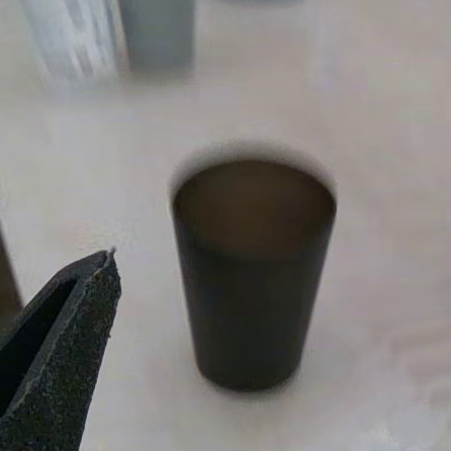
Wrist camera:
How wide is the cup seen at column 252, row 273 where the fingers would close on it?
Answer:
About 6.6cm
Check the length of the cup seen at column 252, row 273.
Answer:
About 12.1cm
Report the depth value at the cup seen at column 252, row 273.
Answer:
About 28.6cm
